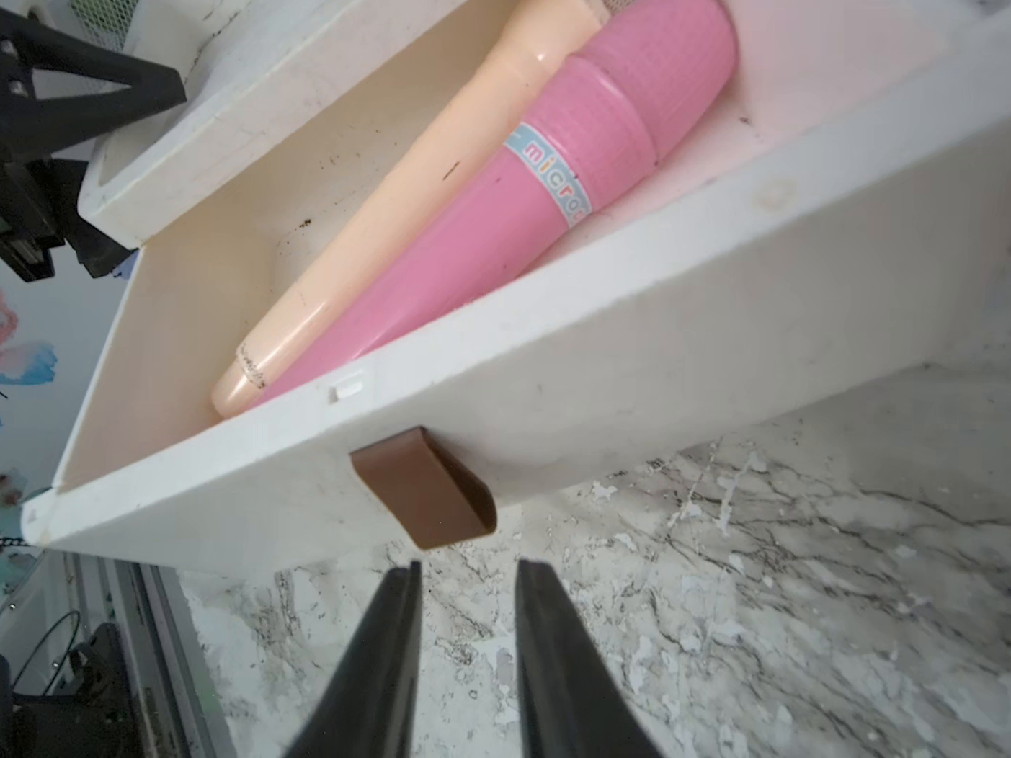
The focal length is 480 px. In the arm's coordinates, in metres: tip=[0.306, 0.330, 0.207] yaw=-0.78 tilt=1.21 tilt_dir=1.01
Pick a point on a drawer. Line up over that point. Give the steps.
Drawer: at (790, 266)
Going straight down, the gripper lands at: (664, 686)
Offset right in the picture: about 0.072 m
Offset up in the picture: about 0.036 m
Picture right, in the arm's axes = (cos(yaw), sin(yaw)) = (cos(-0.78), sin(-0.78)) = (0.711, -0.703)
Picture up, in the arm's axes = (-sin(yaw), cos(yaw)) = (0.703, 0.711)
Move = offset right * picture right + offset up * picture up = 0.072 * (0.711, -0.703) + 0.036 * (0.703, 0.711) = (0.076, -0.025) m
Goal = tip + move = (0.306, 0.330) + (0.076, -0.025) = (0.382, 0.305) m
Distance to move = sqrt(0.076^2 + (-0.025)^2) = 0.080 m
Lined up before the move (within 0.02 m)? 0.080 >= 0.02, so no
